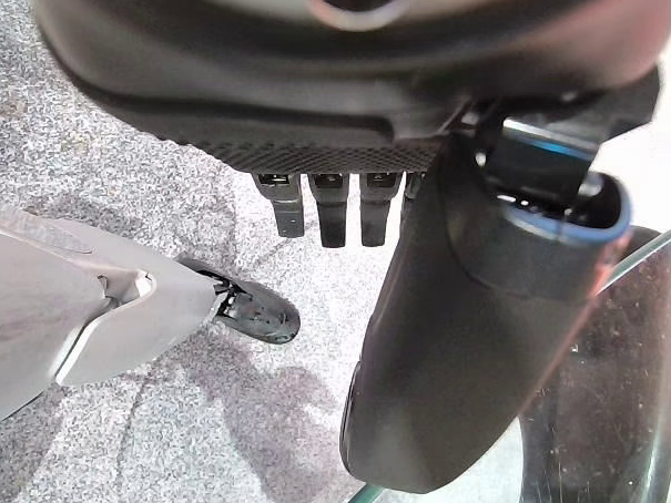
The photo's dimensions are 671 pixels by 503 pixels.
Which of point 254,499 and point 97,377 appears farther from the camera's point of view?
point 254,499

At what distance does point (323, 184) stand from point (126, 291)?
124 mm

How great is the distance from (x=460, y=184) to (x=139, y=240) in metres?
0.48

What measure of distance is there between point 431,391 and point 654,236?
27.9cm

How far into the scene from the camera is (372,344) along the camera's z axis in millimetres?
73

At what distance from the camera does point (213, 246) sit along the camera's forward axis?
1.572 ft

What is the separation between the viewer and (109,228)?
442 millimetres

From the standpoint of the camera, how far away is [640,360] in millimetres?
211

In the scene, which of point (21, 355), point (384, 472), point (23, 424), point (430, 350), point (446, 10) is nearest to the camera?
point (446, 10)

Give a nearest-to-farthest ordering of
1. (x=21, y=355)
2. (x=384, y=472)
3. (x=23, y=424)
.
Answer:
(x=384, y=472), (x=21, y=355), (x=23, y=424)

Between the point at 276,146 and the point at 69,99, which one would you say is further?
the point at 69,99

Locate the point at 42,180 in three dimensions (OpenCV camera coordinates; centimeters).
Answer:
(-35.4, -8.6, 42.9)

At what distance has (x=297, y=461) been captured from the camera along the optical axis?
48.5 centimetres

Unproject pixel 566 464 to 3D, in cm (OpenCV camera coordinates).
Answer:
(14.2, 13.1, 19.2)

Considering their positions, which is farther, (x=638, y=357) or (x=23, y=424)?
(x=23, y=424)

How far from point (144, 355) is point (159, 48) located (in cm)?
20.8

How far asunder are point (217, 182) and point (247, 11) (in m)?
0.48

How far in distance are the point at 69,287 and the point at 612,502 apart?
31.8 cm

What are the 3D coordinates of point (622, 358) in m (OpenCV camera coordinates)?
(0.190, 0.071, 0.208)

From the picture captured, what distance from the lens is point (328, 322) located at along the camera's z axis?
0.52m

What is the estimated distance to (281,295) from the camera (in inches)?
19.61

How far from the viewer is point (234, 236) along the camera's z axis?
48.8cm

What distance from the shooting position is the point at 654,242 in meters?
0.23
